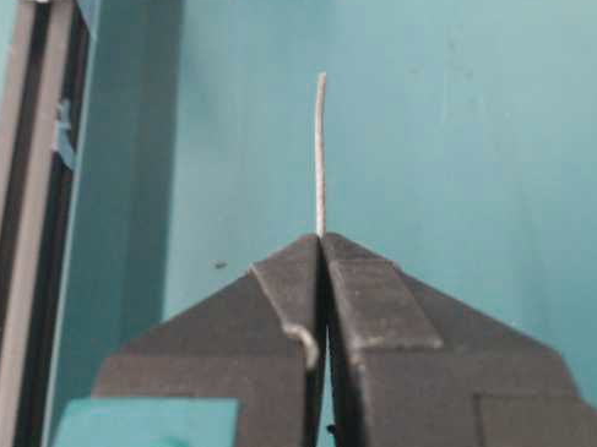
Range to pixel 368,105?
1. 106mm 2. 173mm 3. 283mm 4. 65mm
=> 3
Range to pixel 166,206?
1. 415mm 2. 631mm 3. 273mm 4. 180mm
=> 3
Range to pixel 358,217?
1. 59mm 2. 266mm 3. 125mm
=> 2
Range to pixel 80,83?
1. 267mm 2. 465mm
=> 1
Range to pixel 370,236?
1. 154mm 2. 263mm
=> 2
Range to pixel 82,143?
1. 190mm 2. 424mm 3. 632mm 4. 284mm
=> 4
